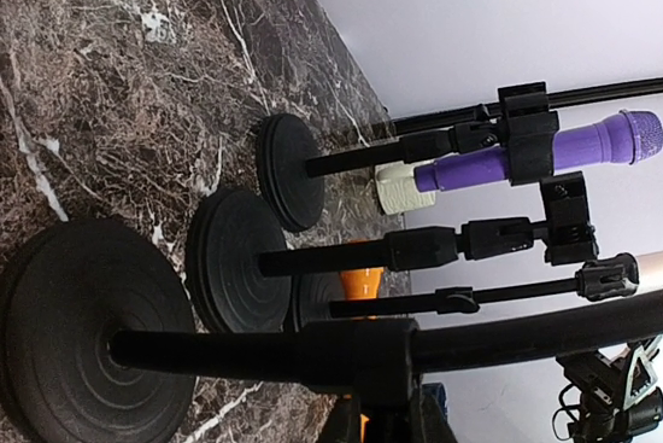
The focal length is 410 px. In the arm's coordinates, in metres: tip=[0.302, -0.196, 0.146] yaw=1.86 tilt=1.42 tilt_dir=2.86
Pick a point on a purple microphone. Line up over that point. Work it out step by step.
Purple microphone: pixel (631, 137)
Where the gripper would land: (82, 382)
Offset right in the image ≈ 0.180 m
Offset up in the image ≈ 0.197 m
Image right, in the arm's axes = (cos(yaw), sin(yaw)) = (cos(1.86), sin(1.86)) = (-0.285, 0.958)
Image up, in the arm's axes = (-sin(yaw), cos(yaw)) = (-0.958, -0.285)
Move = offset right × image right + offset up × image up = 0.180 × (-0.285, 0.958) + 0.197 × (-0.958, -0.285) = (-0.240, 0.116) m
Goal = tip + move = (0.302, -0.196) + (-0.240, 0.116) = (0.062, -0.080) m
Length of the move = √((-0.240)² + 0.116²) = 0.267 m
Lined up to begin with (within 0.02 m)? 0.267 ≥ 0.02, so no
